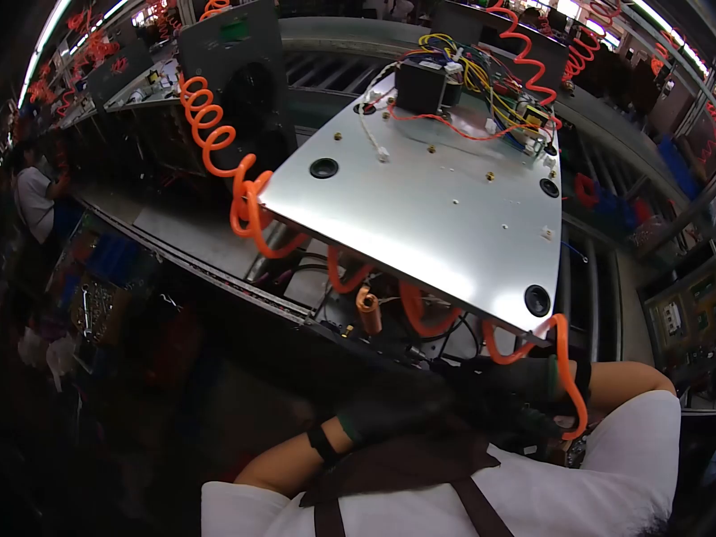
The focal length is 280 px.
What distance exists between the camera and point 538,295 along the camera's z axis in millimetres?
206

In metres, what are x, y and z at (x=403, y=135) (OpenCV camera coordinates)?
(0.052, -0.156, 0.294)

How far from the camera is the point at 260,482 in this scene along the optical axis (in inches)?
10.44

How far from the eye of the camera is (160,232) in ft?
2.398

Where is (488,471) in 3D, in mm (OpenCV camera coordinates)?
(126, 201, 192)

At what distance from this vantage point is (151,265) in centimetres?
67.7

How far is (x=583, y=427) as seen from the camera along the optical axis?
0.153 meters

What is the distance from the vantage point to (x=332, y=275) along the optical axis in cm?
23.3

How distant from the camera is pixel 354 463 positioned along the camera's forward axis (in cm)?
26.2

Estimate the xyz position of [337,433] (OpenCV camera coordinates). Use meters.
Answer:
(-0.031, 0.226, 0.330)

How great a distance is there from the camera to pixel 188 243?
736 mm

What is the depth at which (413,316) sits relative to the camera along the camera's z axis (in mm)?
227

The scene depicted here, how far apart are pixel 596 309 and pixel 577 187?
479mm
